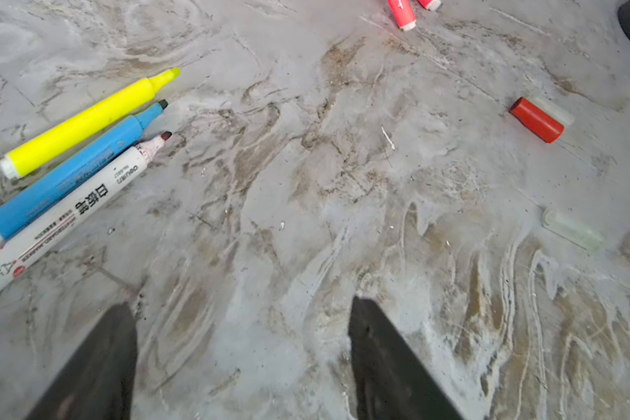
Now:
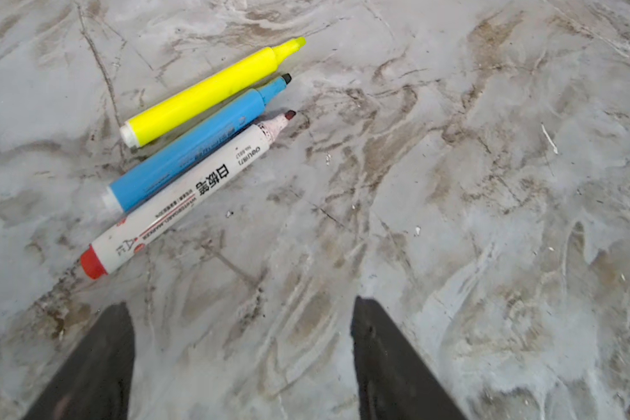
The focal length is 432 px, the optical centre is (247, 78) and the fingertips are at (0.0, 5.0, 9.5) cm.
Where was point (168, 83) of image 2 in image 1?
[49, 117]
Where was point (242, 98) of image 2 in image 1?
[120, 125]
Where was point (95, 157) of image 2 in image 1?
out of view
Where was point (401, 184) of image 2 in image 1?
[267, 187]
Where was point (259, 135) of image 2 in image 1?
[137, 155]
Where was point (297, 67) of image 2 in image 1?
[174, 94]
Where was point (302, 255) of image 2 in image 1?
[180, 259]
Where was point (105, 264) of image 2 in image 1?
out of view
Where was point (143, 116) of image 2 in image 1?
[23, 149]
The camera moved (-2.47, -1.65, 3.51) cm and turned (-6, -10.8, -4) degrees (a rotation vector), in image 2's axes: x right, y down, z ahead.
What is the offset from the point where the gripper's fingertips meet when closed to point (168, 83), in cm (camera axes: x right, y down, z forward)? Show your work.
In image 1: (49, 117)
Lens distortion: small
Corrected for the turn = (49, 117) rotated by (6, 10.8, 4) degrees = (141, 60)
Parallax in x = 141 - 168 = -27 px
Pixels from centre = 141 - 247 = -106 px
Depth = (focal length · move right - pixels from centre · move ahead) / parallax = (432 · (-2.47) - (-106) · 3.51) / (-27) = (-1067.04 - (-372.06)) / (-27) = -694.98 / (-27) = 25.7 cm
Right of the camera = (x - centre x) · depth / focal length = (168 - 247) · 25.7 / 432 = -4.7 cm
Down from the camera = (y - centre y) · depth / focal length = (83 - 78) · 25.7 / 432 = 0.3 cm
Offset = (right, down, depth) - fingertips = (-4.7, 0.3, 25.7) - (0.0, 5.0, 9.5) = (-4.7, -4.7, 16.2) cm
Would the fingertips close on that exact spot? no
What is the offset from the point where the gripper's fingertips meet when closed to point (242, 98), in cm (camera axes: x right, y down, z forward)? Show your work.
In image 1: (120, 125)
Lens distortion: small
Corrected for the turn = (120, 125) rotated by (6, 10.8, 4) degrees = (204, 73)
Parallax in x = 204 - 242 = -38 px
Pixels from centre = 204 - 247 = -43 px
Depth = (focal length · move right - pixels from centre · move ahead) / parallax = (432 · (-2.47) - (-43) · 3.51) / (-38) = (-1067.04 - (-150.93)) / (-38) = -916.11 / (-38) = 24.1 cm
Right of the camera = (x - centre x) · depth / focal length = (242 - 247) · 24.1 / 432 = -0.3 cm
Down from the camera = (y - centre y) · depth / focal length = (98 - 78) · 24.1 / 432 = 1.1 cm
Offset = (right, down, depth) - fingertips = (-0.3, 1.1, 24.1) - (0.0, 5.0, 9.5) = (-0.3, -3.9, 14.6) cm
Would the fingertips close on that exact spot? no
